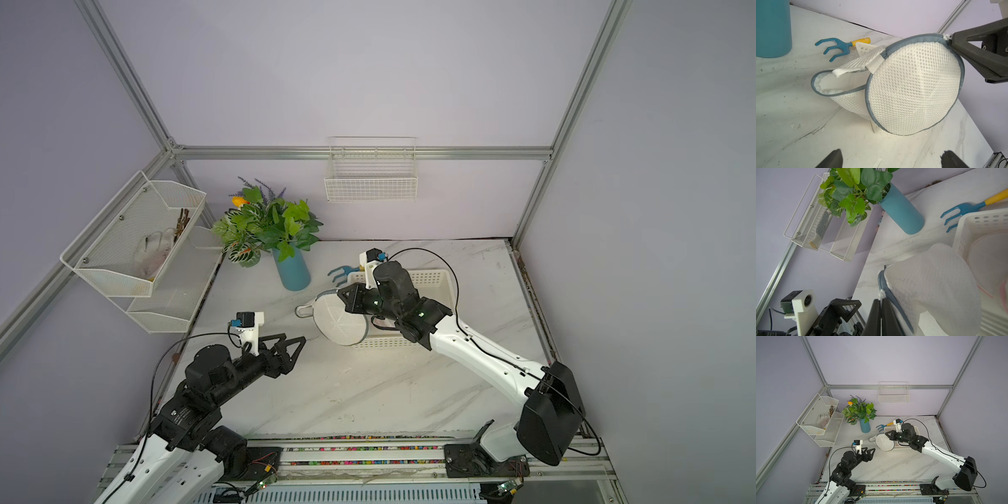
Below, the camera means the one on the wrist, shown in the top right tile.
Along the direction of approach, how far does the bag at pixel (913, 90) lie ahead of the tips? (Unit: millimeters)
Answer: Close to 90 millimeters.
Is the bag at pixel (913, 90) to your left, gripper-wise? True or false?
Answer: false
